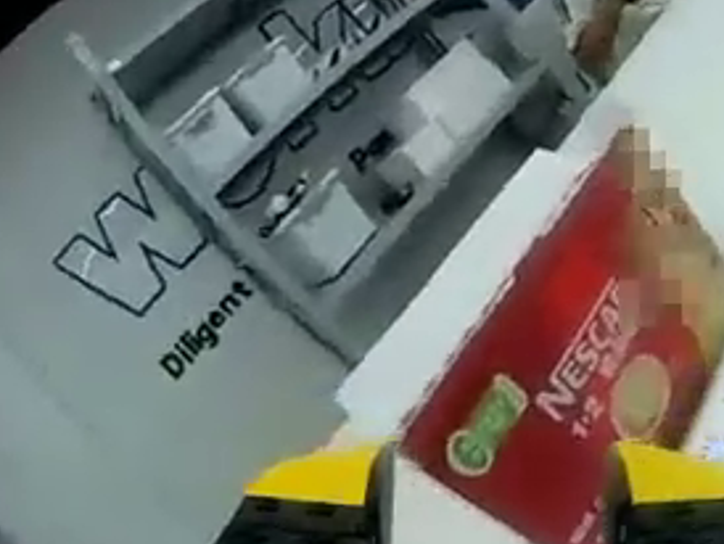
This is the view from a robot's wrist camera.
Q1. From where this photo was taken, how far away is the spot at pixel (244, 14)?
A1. 93.9 inches.

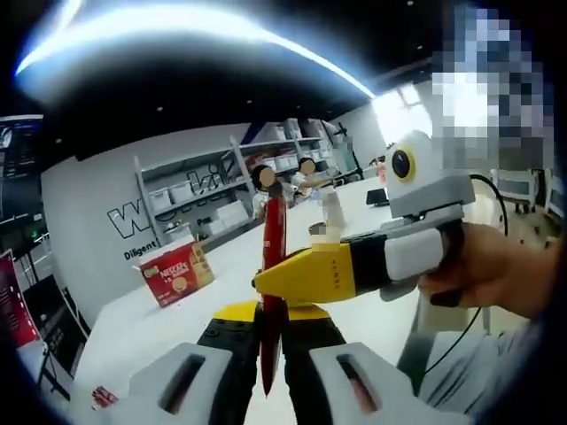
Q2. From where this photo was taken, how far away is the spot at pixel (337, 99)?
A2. 153.6 inches.

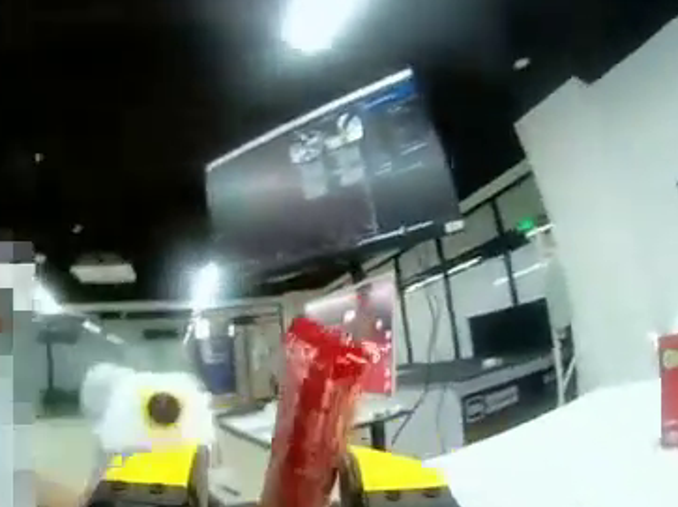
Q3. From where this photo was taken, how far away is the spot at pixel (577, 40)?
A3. 79.6 inches.

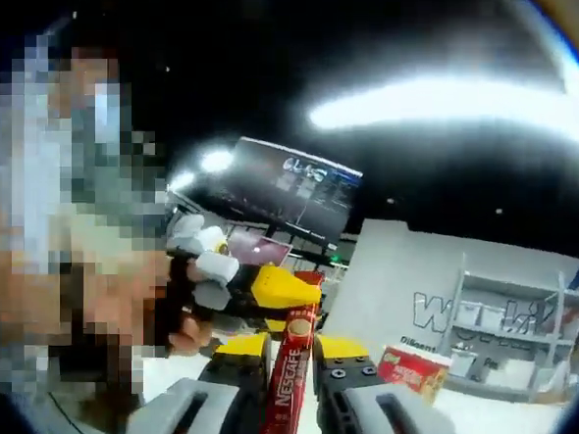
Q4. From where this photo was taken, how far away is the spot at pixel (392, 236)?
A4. 111.8 inches.

